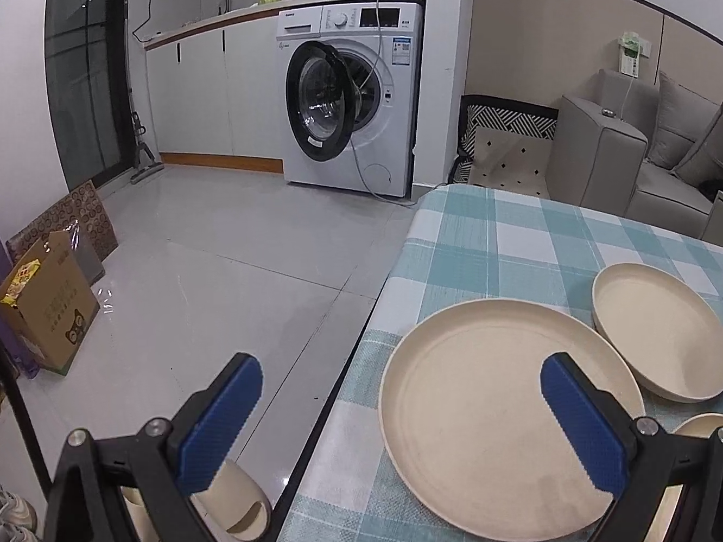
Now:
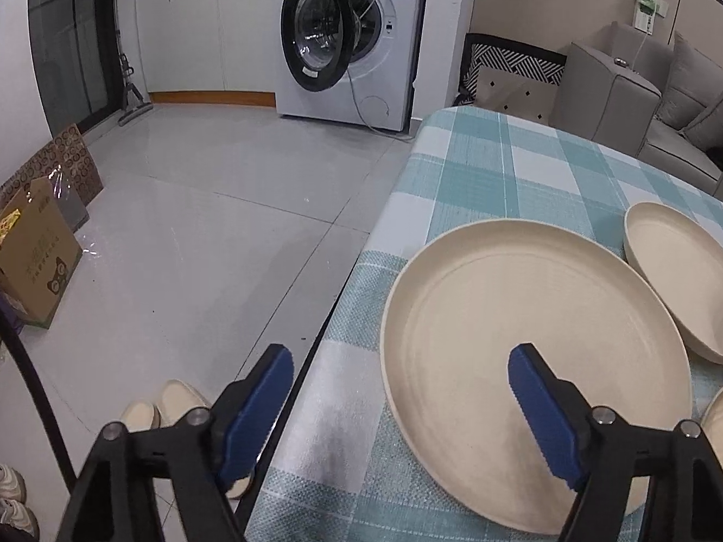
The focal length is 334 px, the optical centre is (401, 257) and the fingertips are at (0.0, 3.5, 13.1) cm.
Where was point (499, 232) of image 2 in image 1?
[479, 309]
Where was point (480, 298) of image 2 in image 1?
[461, 365]
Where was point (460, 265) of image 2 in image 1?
[446, 338]
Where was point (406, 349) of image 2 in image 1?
[400, 407]
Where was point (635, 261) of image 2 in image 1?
[600, 325]
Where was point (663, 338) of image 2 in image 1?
[623, 391]
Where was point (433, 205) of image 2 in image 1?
[424, 287]
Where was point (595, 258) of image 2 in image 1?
[564, 326]
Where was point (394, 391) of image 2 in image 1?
[390, 439]
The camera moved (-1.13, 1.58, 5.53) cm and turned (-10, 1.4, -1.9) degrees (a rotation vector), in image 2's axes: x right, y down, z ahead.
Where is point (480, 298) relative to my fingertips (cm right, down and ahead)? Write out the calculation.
Match in image 1: (461, 365)
Lens distortion: small
With the camera's turn undone = (461, 365) rotated by (10, -1.4, 1.9) degrees = (448, 305)
Parallax in x = 448 - 480 = -32 px
Pixels from centre = 448 - 401 = 47 px
Depth = (focal length × move right - pixels from centre × move ahead) / parallax = (334 × (-1.13) - 47 × 5.53) / (-32) = (-377.42 - 259.91) / (-32) = -637.33 / (-32) = 19.9 cm
Right of the camera = (x - centre x) × depth / focal length = (480 - 401) × 19.9 / 334 = 4.7 cm
Down from the camera = (y - centre y) × depth / focal length = (298 - 257) × 19.9 / 334 = 2.4 cm
From the fingertips = (right, down, depth) - fingertips = (4.7, 2.4, 19.9) - (0.0, 3.5, 13.1) = (4.7, -1.1, 6.8) cm
Between the fingers? no
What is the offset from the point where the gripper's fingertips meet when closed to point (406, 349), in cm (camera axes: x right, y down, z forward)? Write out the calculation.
Match in image 1: (400, 407)
Lens distortion: small
With the camera's turn undone = (400, 407) rotated by (10, -1.4, 1.9) degrees = (388, 341)
Parallax in x = 388 - 406 = -18 px
Pixels from centre = 388 - 401 = -13 px
Depth = (focal length × move right - pixels from centre × move ahead) / parallax = (334 × (-1.13) - (-13) × 5.53) / (-18) = (-377.42 - (-71.89)) / (-18) = -305.53 / (-18) = 17.0 cm
Right of the camera = (x - centre x) × depth / focal length = (406 - 401) × 17.0 / 334 = 0.3 cm
Down from the camera = (y - centre y) × depth / focal length = (349 - 257) × 17.0 / 334 = 4.7 cm
From the fingertips = (right, down, depth) - fingertips = (0.3, 4.7, 17.0) - (0.0, 3.5, 13.1) = (0.3, 1.2, 3.9) cm
Between the fingers? no
